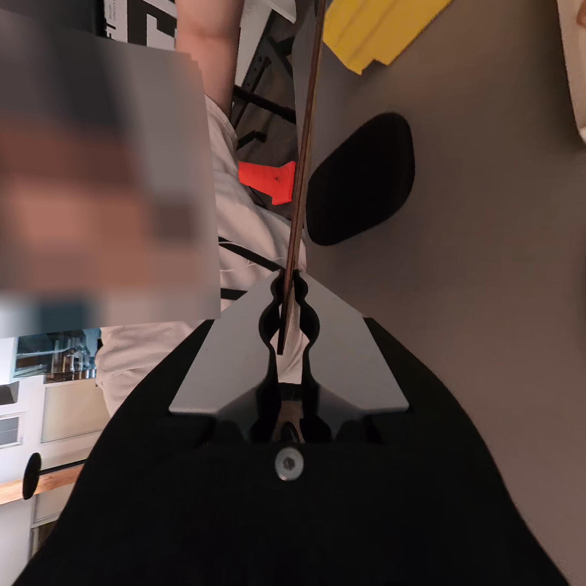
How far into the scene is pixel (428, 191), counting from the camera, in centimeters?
about 24.9 centimeters

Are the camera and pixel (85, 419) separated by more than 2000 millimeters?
yep

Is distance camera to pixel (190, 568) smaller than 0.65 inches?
nope

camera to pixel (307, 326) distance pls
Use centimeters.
about 10.3 centimeters

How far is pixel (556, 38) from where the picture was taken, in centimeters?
about 17.3 centimeters

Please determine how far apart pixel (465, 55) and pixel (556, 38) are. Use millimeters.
about 68 millimeters

